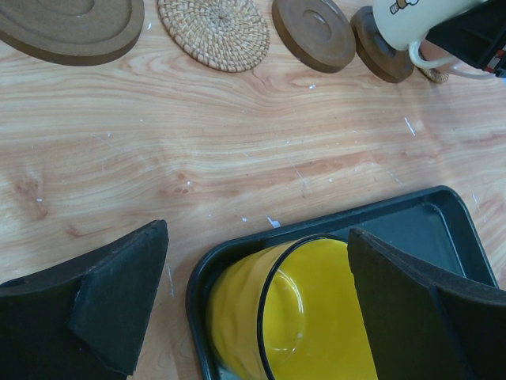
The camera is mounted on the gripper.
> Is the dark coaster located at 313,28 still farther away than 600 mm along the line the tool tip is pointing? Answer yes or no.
no
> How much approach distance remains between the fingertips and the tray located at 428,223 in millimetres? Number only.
123
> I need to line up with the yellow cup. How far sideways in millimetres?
right by 21
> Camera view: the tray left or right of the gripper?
right
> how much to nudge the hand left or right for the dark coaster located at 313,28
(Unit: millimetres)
right by 56
